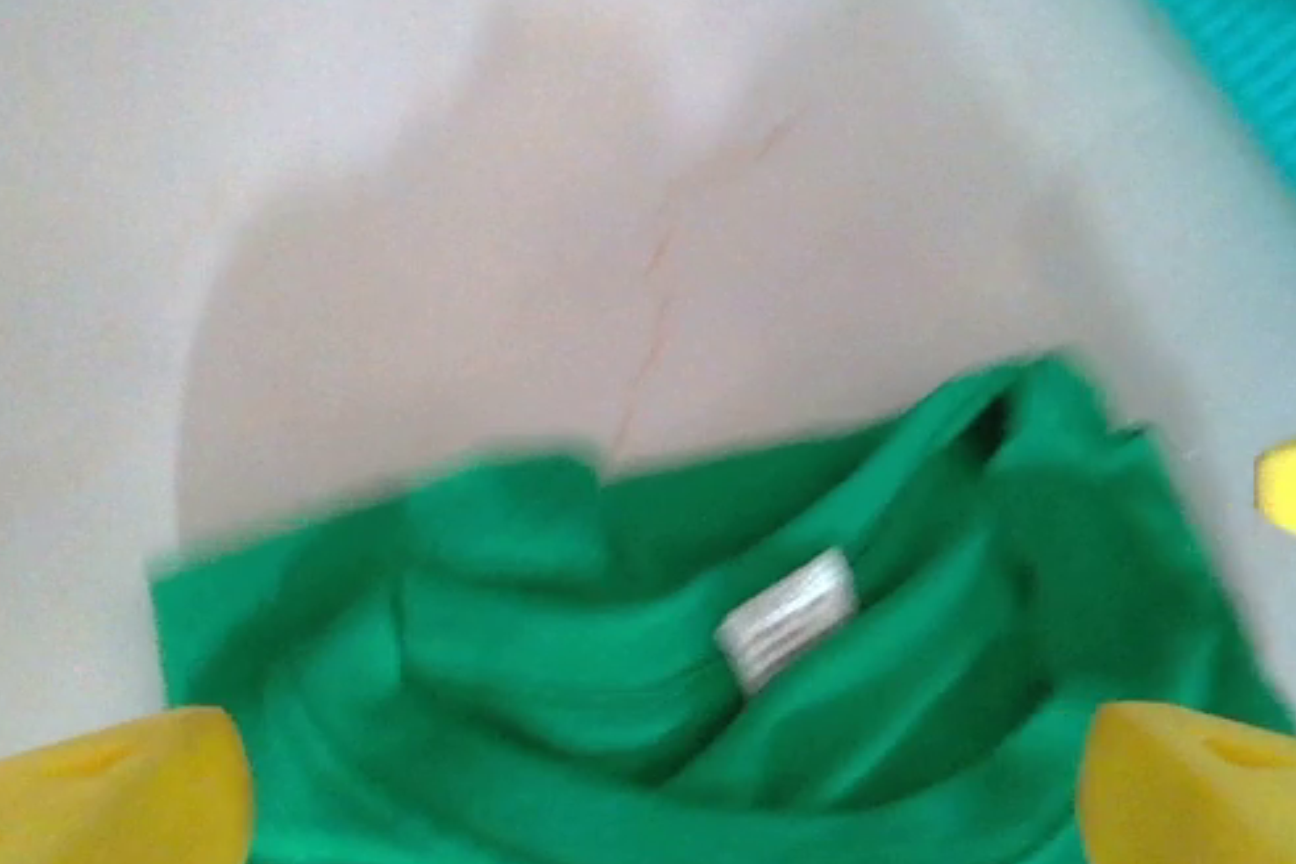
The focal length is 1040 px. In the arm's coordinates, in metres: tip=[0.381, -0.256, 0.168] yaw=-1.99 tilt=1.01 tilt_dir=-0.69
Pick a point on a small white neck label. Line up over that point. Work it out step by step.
Small white neck label: at (788, 620)
Going straight down, the gripper lands at: (423, 851)
Error right in the picture ≈ 0.071 m
Error up in the picture ≈ 0.046 m
Picture right, in the arm's axes = (cos(yaw), sin(yaw)) = (cos(-1.99), sin(-1.99)) = (-0.407, -0.913)
Picture up, in the arm's axes = (-sin(yaw), cos(yaw)) = (0.913, -0.407)
Move = error right × picture right + error up × picture up = 0.071 × (-0.407, -0.913) + 0.046 × (0.913, -0.407) = (0.013, -0.084) m
Goal = tip + move = (0.381, -0.256) + (0.013, -0.084) = (0.394, -0.340) m
Distance to move = √(0.013² + (-0.084)²) = 0.085 m
Lined up to begin with (within 0.02 m)? 0.085 ≥ 0.02, so no
